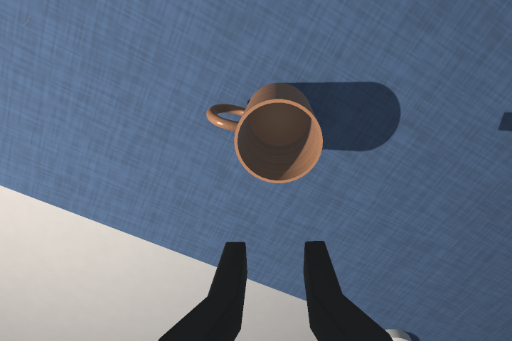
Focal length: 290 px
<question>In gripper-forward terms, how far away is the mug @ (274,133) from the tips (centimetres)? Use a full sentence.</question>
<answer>Along where the gripper points, the separation between its tips and the mug @ (274,133) is 25.9 centimetres.</answer>
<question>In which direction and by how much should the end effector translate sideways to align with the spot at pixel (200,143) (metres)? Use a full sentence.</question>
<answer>The lateral shift required before the jaws line up with the spot at pixel (200,143) is 0.100 metres to the left.</answer>
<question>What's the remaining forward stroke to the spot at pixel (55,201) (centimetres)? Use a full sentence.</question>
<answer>Along the tool axis, the spot at pixel (55,201) sits beyond the tool tip by 26.7 centimetres.</answer>
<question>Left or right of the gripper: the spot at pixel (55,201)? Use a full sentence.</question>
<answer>To center on the spot at pixel (55,201), the arm must translate left.</answer>
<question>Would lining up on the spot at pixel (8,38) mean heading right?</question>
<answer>no</answer>
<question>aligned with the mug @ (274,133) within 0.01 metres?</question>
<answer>no</answer>
